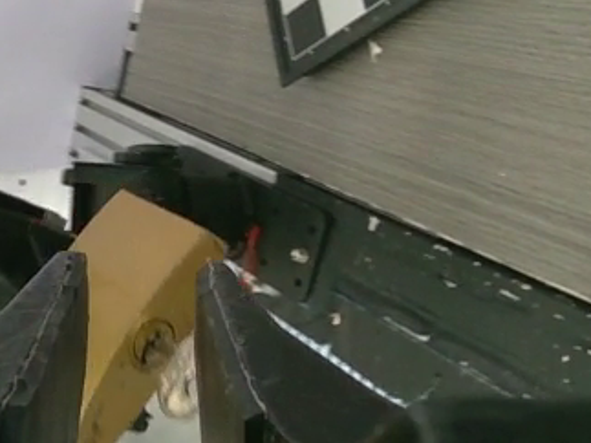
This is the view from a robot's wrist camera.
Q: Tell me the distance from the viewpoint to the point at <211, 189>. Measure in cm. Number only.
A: 59.8
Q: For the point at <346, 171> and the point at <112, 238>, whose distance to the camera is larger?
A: point at <346, 171>
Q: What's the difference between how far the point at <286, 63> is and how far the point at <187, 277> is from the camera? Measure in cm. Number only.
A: 37.9
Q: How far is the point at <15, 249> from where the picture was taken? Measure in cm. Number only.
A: 27.1
